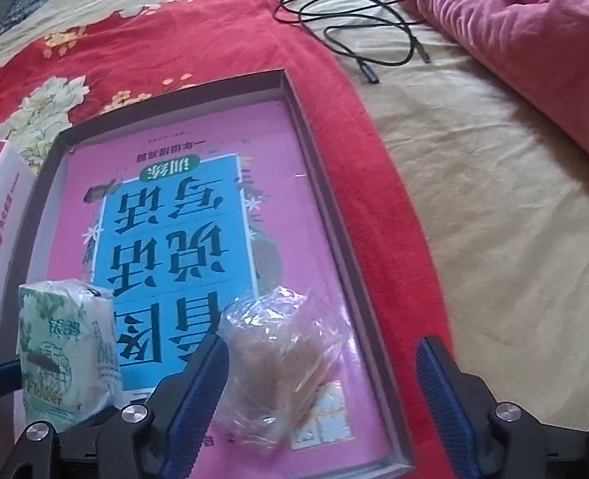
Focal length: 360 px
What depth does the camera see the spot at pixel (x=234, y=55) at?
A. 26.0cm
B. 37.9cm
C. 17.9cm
B.
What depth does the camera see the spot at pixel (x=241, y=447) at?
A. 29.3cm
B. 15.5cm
B.
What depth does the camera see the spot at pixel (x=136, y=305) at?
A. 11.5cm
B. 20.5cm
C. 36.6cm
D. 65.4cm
B.
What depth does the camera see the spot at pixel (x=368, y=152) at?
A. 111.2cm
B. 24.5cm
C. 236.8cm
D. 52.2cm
B.
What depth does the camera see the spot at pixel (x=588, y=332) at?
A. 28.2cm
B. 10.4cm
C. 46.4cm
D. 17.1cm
D.
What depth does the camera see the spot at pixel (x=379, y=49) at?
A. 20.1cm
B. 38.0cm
B.
